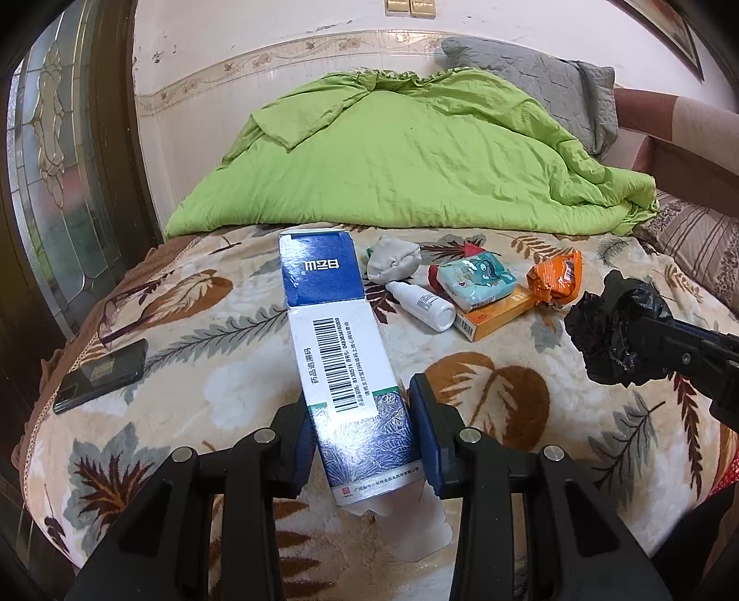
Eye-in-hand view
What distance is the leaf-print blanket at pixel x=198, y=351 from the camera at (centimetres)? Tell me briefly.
Roughly 25.3 centimetres from the viewpoint.

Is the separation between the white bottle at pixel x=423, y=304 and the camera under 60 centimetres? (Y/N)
Y

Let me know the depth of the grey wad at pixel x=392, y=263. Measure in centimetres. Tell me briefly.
Depth: 31.0 centimetres.

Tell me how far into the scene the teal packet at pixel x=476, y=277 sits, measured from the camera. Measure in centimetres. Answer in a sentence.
That's 26.1 centimetres.

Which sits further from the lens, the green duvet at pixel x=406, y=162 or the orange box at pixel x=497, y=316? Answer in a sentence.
The green duvet lies farther out.

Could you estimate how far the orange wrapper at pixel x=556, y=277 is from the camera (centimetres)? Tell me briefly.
Looks like 25.2 centimetres.

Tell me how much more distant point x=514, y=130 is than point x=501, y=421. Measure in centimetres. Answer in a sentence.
I'd say 40.8 centimetres.

